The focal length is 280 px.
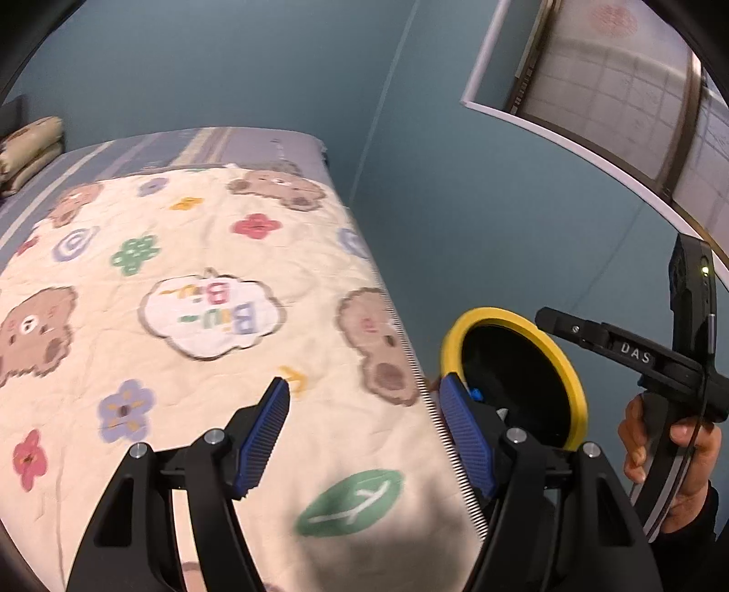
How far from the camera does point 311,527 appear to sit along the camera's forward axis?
0.600ft

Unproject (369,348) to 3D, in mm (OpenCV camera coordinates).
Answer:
(6, 47, 339)

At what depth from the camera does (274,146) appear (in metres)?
0.98

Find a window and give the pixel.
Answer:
(615, 91)

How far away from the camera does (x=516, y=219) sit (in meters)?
0.59

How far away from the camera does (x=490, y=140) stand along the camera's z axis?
0.63 m

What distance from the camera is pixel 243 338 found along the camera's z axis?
307 mm

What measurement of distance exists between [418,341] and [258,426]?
0.97 meters

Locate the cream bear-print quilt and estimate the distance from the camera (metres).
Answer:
(205,319), 0.308 metres

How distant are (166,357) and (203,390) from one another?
66 mm

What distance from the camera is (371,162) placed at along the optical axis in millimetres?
1460

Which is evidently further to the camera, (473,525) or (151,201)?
(151,201)

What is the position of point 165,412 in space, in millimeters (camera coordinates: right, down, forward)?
(-204, 106, 220)

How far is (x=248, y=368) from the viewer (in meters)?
0.28

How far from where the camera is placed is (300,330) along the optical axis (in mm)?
334

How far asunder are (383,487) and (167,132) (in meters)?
1.77

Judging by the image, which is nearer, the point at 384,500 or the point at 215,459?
the point at 215,459

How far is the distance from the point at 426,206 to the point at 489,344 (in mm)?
675

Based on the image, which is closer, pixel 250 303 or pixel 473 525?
pixel 473 525
